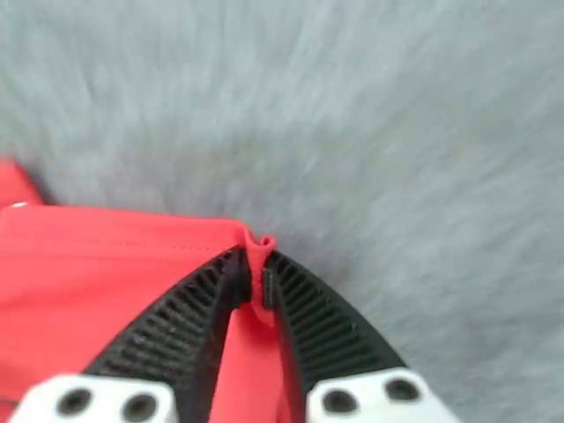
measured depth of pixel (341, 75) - 17.2 cm
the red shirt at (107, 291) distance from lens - 17.3 cm
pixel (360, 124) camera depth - 17.7 cm
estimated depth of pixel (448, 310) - 20.1 cm
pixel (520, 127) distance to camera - 17.9 cm
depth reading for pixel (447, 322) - 20.3 cm
